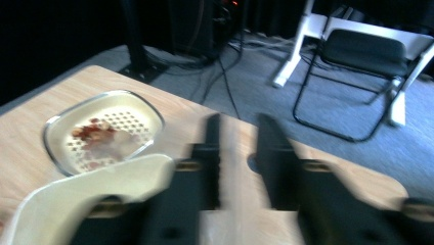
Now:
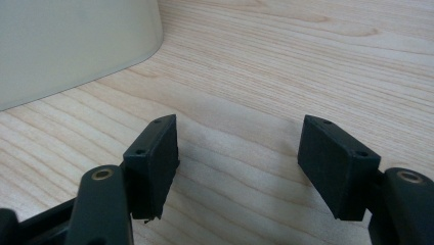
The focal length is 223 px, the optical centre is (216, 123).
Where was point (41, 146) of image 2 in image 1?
out of view
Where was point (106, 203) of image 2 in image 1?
on the gripper
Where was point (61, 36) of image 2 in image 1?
out of view
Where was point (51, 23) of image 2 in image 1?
out of view
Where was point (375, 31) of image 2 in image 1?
out of view
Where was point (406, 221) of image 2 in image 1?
on the gripper
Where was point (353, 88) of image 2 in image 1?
out of view
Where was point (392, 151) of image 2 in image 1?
out of view
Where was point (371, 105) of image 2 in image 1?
out of view
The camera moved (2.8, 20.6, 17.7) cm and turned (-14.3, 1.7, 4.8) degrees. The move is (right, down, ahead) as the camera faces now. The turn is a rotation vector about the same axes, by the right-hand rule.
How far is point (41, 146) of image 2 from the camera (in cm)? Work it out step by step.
Match in image 1: out of view, so can't triangulate
Estimated depth ≈ 11.2 cm
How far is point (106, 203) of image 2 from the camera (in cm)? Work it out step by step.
Match in image 1: it moves with the camera, so can't triangulate
Estimated depth ≈ 5.2 cm
